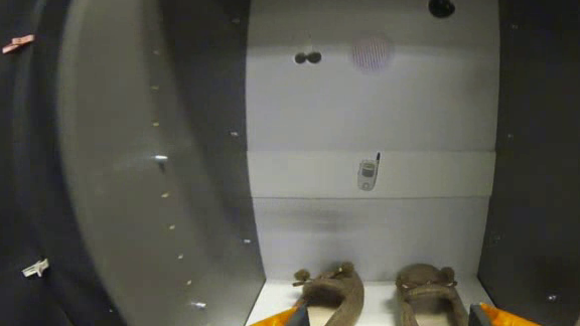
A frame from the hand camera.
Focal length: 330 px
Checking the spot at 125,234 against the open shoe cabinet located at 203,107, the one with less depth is the spot at 125,234.
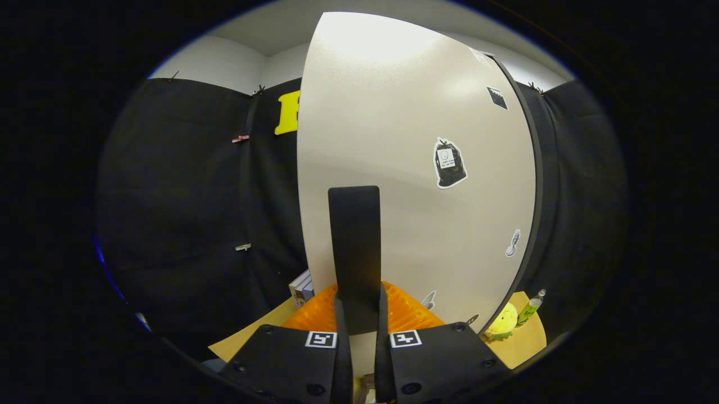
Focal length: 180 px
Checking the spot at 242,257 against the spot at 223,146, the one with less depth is the spot at 223,146.
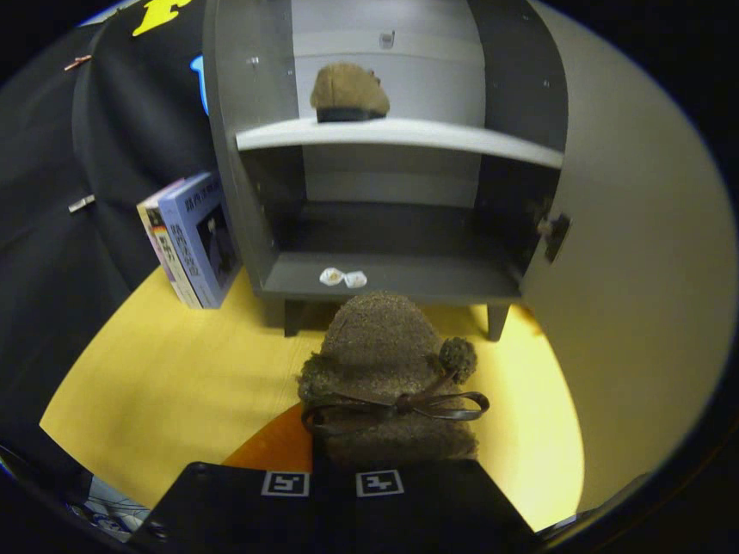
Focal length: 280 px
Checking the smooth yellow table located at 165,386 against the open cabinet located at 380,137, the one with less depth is the open cabinet.
